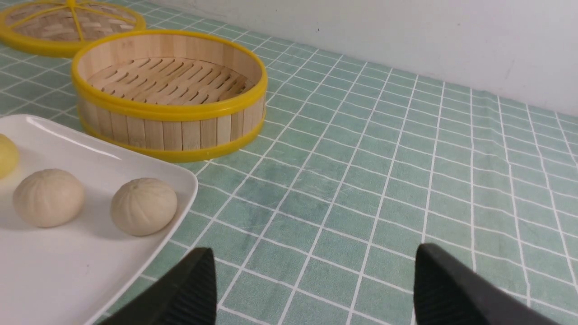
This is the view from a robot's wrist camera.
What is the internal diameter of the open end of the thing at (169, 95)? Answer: 21.0 centimeters
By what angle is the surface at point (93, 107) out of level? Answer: 84°
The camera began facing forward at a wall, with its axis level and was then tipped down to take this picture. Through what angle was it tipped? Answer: 35°
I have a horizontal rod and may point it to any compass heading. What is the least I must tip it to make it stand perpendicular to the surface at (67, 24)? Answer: 77°
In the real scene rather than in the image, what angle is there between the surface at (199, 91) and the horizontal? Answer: 0°
